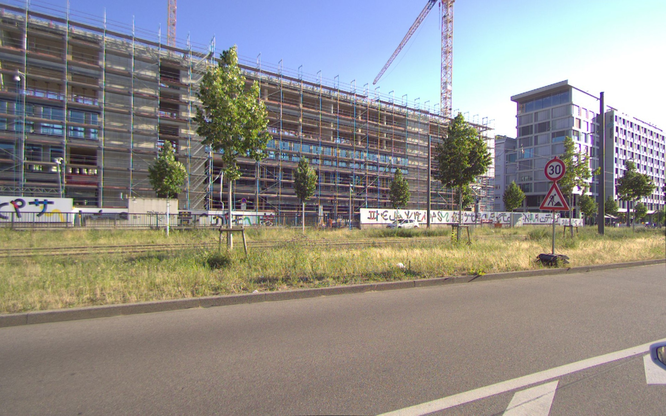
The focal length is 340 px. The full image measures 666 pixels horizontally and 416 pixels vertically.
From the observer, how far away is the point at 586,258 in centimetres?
998

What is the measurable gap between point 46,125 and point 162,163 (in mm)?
24678

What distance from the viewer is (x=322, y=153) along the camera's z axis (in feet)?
165

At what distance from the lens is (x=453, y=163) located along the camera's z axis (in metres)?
14.0

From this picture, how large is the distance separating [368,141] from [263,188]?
20.5 meters

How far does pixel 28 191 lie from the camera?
33882 millimetres

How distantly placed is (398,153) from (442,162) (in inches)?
1851

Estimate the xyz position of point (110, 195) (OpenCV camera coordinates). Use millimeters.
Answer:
(-24744, -1592, 37506)

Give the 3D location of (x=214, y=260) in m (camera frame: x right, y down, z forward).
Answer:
(-3.16, 1.25, 8.91)

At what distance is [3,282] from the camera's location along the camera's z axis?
6.30 metres

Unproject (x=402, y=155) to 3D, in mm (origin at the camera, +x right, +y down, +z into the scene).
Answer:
(12384, -9796, 63245)

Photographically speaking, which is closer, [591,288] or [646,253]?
[591,288]

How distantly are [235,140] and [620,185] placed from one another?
3013 centimetres

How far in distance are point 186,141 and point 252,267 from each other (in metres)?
38.6

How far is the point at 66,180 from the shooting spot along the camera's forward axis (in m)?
34.3

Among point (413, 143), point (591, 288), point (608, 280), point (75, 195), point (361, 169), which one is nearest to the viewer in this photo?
point (591, 288)

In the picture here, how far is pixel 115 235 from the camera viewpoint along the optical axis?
1997cm

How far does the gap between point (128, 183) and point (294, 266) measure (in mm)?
38067

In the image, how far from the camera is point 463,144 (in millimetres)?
14967

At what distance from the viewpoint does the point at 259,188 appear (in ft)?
153

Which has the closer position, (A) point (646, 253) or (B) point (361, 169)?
(A) point (646, 253)

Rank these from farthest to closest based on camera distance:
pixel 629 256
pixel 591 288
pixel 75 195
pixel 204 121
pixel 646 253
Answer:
pixel 75 195 → pixel 646 253 → pixel 629 256 → pixel 204 121 → pixel 591 288

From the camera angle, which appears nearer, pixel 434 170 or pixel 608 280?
pixel 608 280
